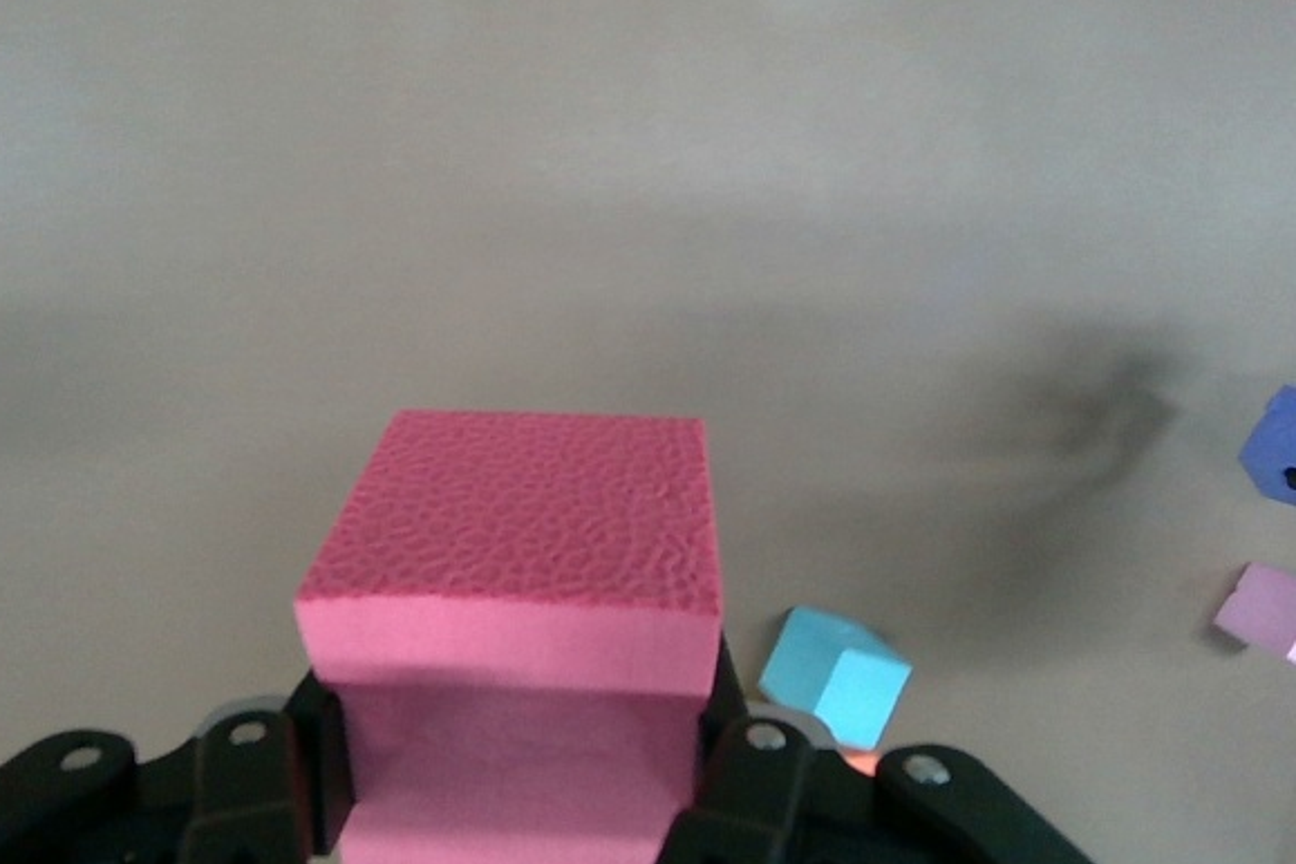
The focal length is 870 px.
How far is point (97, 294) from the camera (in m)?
0.430
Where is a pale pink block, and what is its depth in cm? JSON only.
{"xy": [1259, 614], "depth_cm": 71.8}
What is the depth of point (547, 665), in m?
0.119
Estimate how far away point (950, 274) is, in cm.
58.1
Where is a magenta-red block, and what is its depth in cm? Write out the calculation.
Position in the image: (506, 603)
Edges: (307, 648), (717, 648)
Apparent span = 717 - 307 = 410 px
Real span ~ 5.8 cm
Depth = focal length * real span / apparent span = 870 * 5.8 / 410 = 12.3 cm
